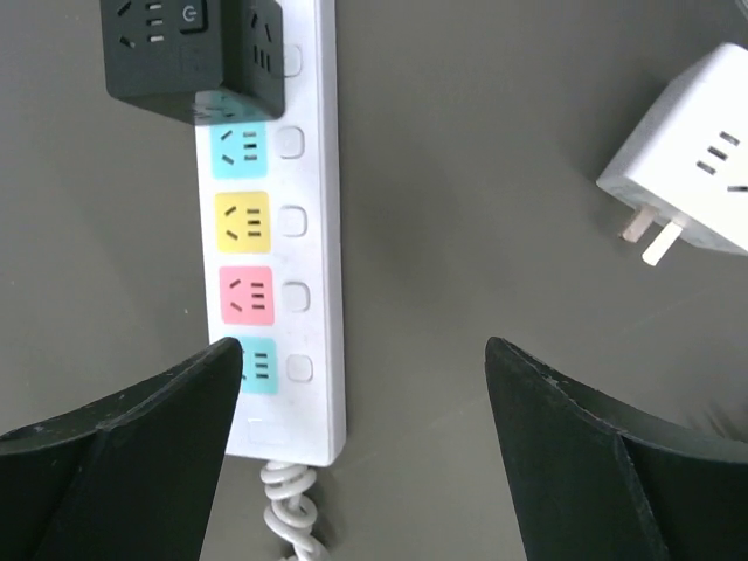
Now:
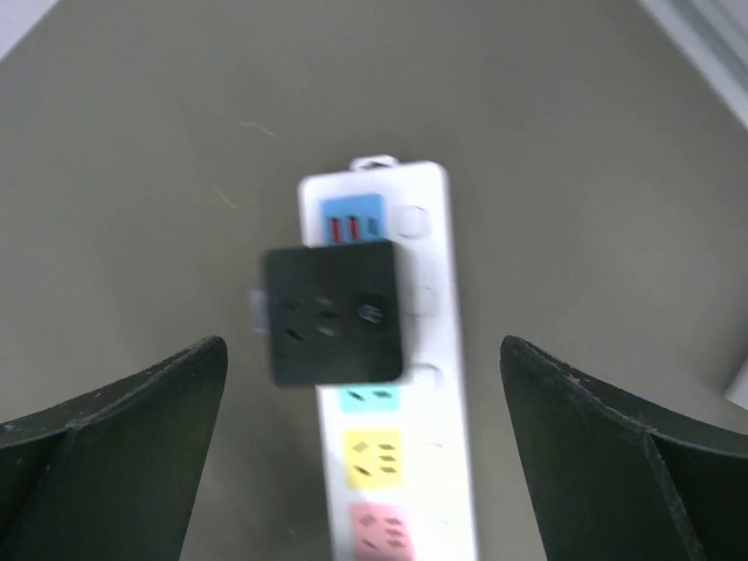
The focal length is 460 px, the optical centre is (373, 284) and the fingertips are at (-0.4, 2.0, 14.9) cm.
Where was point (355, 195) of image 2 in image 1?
out of view
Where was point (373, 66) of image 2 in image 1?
out of view
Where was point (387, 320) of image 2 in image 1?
[207, 22]
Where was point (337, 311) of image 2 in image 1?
[164, 15]
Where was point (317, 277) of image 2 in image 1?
out of view
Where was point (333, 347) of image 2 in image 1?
[157, 51]
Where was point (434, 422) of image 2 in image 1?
[298, 186]
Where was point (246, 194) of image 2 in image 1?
out of view
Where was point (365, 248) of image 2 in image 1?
out of view
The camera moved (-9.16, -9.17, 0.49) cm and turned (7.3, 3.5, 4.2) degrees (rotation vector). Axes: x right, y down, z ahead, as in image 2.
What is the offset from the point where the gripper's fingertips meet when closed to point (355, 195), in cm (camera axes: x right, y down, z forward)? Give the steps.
In image 1: out of view, so can't triangulate
Depth ≈ 24.6 cm
Right of the camera = (x − centre x) × depth ÷ focal length = (355 − 373) × 24.6 ÷ 460 = -1.0 cm
Down from the camera = (y − centre y) × depth ÷ focal length = (195 − 284) × 24.6 ÷ 460 = -4.8 cm
From the fingertips = (right, down, depth) − fingertips = (-1.0, -4.8, 24.6) − (-0.4, 2.0, 14.9) = (-0.6, -6.8, 9.7) cm
If I closed now, would that point be between the fingertips? no
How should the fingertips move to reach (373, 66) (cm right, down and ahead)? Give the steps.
In image 1: out of view, so can't triangulate
Depth ≈ 27.5 cm
Right of the camera ≈ 0.0 cm
Down from the camera ≈ -13.2 cm
From the fingertips = (right, down, depth) − fingertips = (0.0, -13.2, 27.5) − (-0.4, 2.0, 14.9) = (0.4, -15.2, 12.6) cm
If I closed now, would that point be between the fingertips? no
